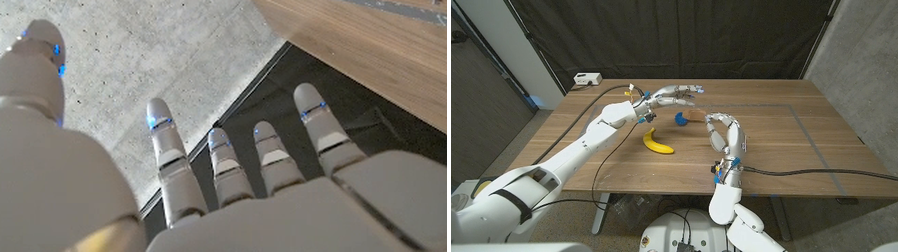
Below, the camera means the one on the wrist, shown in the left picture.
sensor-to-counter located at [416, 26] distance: 36.9 centimeters
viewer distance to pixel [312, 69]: 86.8 centimeters
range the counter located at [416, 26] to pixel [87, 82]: 79.7 centimeters
